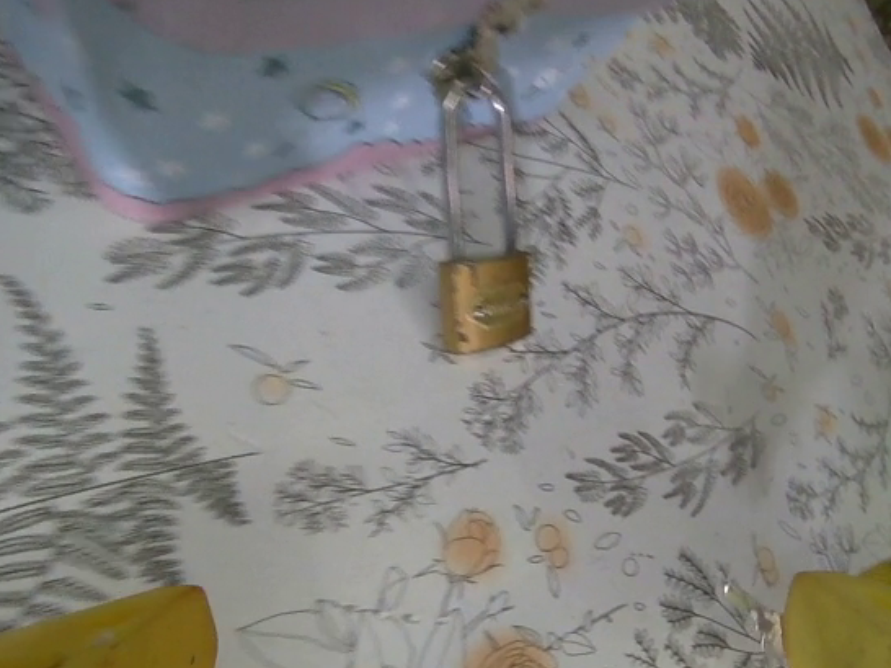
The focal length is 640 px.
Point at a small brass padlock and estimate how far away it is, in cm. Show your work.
Position in the image: (485, 294)
Edges: (479, 68), (486, 348)
Size in pixels = sqrt((486 - 479)^2 + (348 - 68)^2) = 280 px
Actual size ≈ 7.4 cm
Distance from the camera = focal length * actual size / size in pixels = 640 * 7.4 / 280 = 16.9 cm
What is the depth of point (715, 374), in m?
0.254
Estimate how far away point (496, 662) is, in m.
0.163
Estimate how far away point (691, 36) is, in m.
0.343
